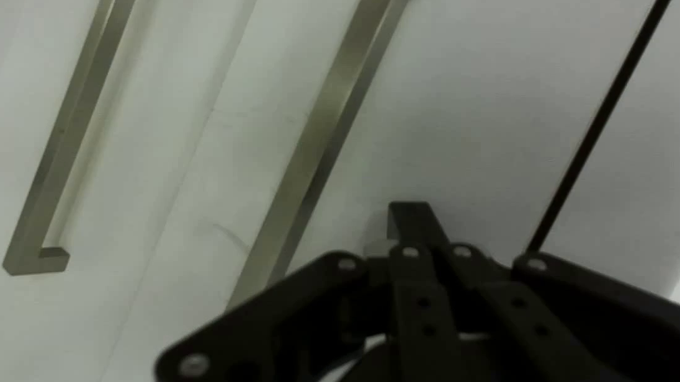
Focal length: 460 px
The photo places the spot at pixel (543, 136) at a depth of 16.3 centimeters.
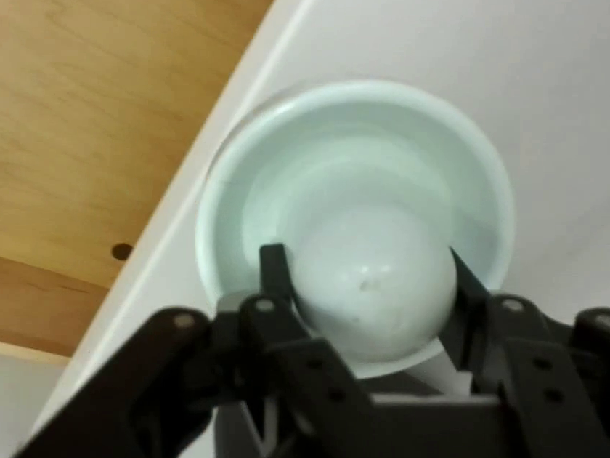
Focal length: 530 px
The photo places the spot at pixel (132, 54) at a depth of 36.7 centimeters.
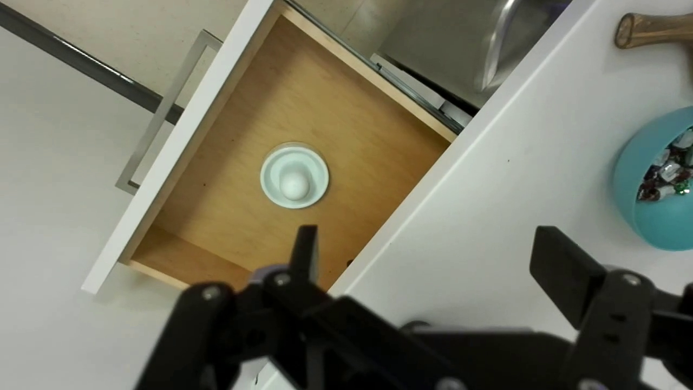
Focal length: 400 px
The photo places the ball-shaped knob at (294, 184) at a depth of 56.1 centimeters.
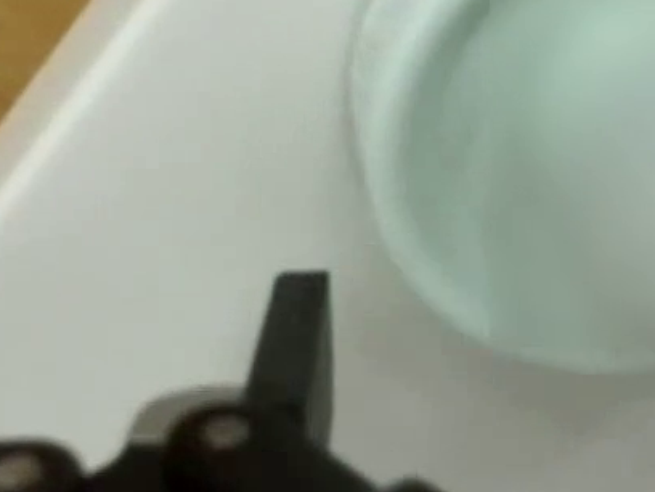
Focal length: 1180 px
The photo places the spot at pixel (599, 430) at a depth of 26.8 centimeters.
